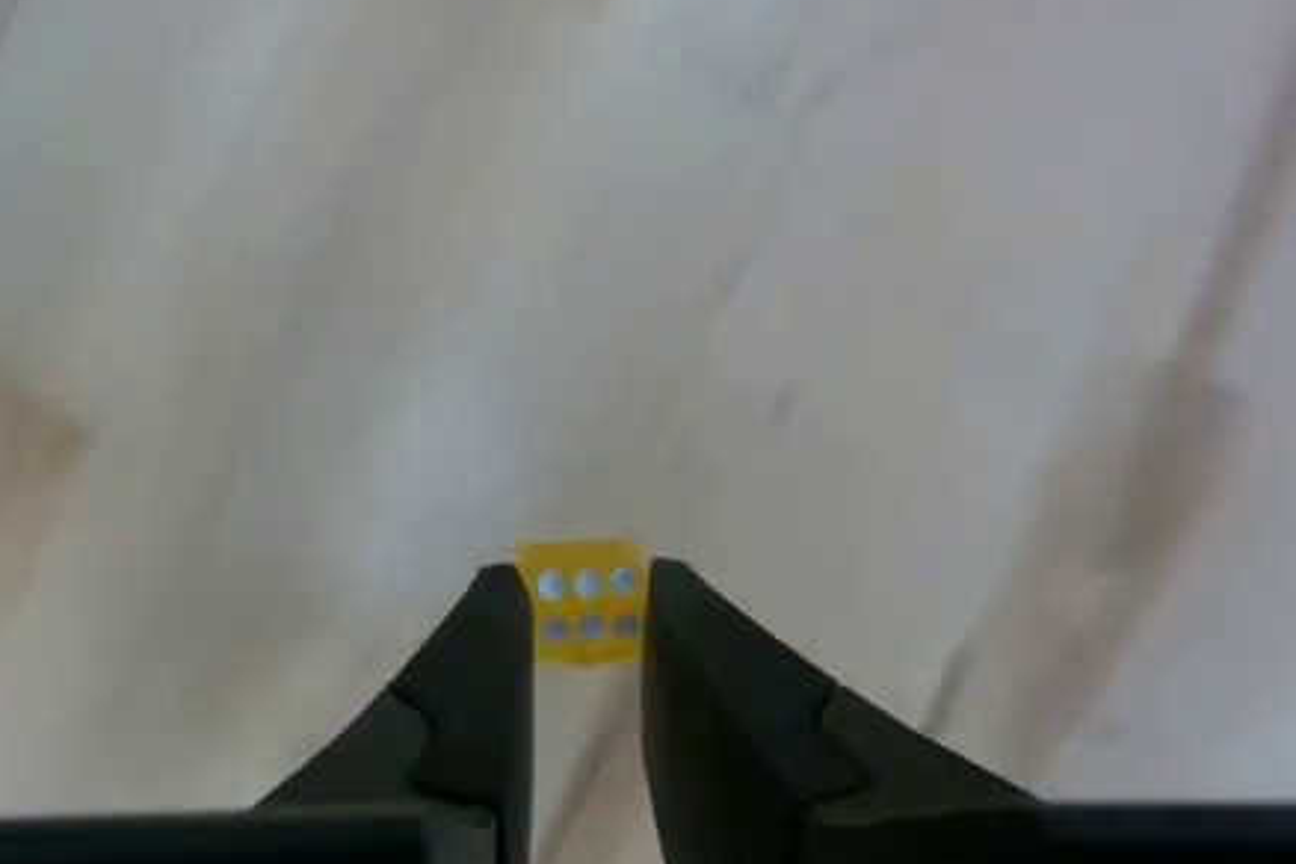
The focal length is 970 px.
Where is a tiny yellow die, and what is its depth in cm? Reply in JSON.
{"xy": [584, 608], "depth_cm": 10.6}
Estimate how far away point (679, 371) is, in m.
0.146
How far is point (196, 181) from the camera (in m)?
0.152
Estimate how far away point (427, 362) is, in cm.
14.8
